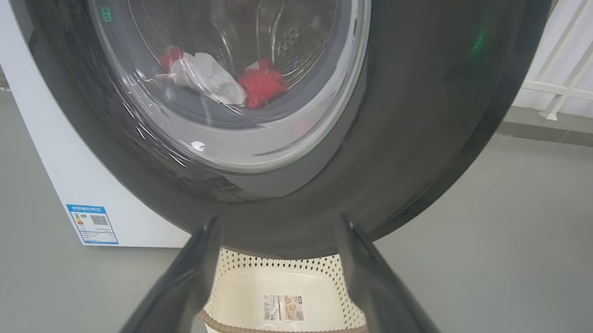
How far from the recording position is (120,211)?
509 millimetres

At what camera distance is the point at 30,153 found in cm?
78.9

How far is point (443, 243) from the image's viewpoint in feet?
2.538

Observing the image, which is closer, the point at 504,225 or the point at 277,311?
the point at 277,311

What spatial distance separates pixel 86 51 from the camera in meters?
0.345

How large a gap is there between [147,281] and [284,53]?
498 millimetres

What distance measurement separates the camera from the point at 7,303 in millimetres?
446

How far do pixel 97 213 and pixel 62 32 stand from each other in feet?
1.056

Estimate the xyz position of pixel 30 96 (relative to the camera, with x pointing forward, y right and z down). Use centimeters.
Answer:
(37.5, -37.0, -10.0)

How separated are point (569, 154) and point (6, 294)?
2.173m

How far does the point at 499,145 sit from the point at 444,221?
2.614 feet

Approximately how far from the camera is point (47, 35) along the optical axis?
1.019 feet

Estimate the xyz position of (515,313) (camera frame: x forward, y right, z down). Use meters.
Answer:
(0.622, 0.493, 0.331)

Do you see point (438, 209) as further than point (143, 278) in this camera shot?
Yes

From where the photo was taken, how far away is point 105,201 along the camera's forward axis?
0.491 meters

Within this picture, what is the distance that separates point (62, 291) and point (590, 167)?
2.051 meters

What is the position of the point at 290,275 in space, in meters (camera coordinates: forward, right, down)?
(0.603, -0.012, 0.240)

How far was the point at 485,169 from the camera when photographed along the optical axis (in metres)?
1.175

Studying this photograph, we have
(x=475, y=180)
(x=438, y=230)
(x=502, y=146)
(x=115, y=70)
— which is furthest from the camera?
(x=502, y=146)

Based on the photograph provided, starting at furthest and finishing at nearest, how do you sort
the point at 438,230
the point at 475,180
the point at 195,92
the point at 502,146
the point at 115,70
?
the point at 502,146 → the point at 475,180 → the point at 438,230 → the point at 195,92 → the point at 115,70

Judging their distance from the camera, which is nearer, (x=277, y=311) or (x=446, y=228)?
(x=277, y=311)

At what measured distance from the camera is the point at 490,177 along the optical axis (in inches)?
44.27

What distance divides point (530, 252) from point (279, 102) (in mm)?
835
